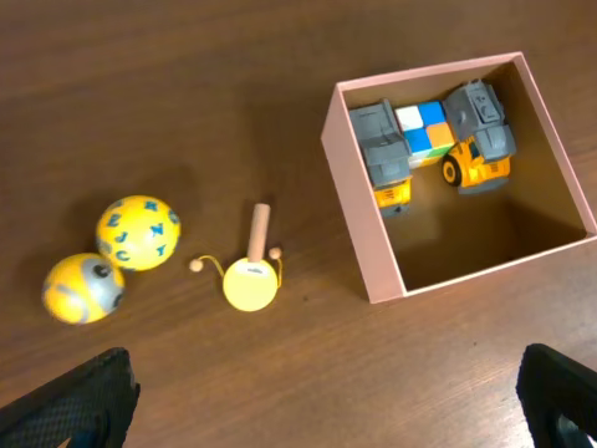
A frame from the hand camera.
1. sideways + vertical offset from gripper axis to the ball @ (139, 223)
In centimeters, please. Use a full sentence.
Aligning the claw with the ball @ (139, 223) in the gripper frame takes 15.5 cm to the left and 7.1 cm down.
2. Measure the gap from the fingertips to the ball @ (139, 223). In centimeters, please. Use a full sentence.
The distance separating the ball @ (139, 223) from the fingertips is 28.1 cm.
